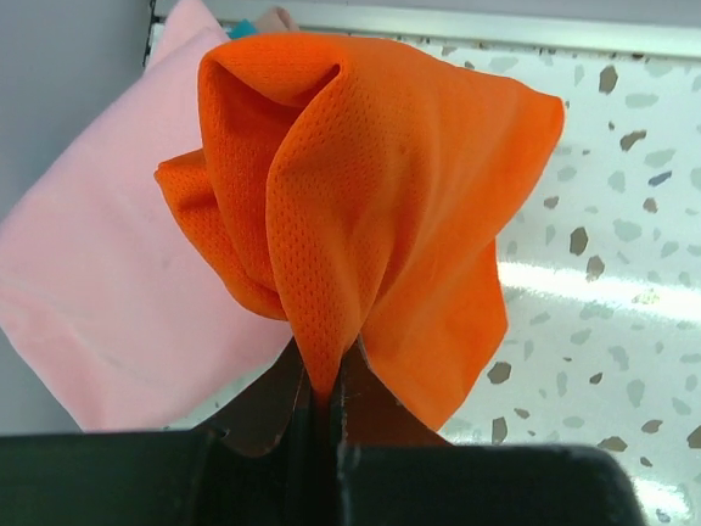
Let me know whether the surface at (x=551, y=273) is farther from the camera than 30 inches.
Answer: no
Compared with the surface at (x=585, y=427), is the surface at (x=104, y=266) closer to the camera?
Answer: yes
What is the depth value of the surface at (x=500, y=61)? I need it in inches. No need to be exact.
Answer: 14
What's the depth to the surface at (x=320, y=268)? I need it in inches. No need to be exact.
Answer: 4
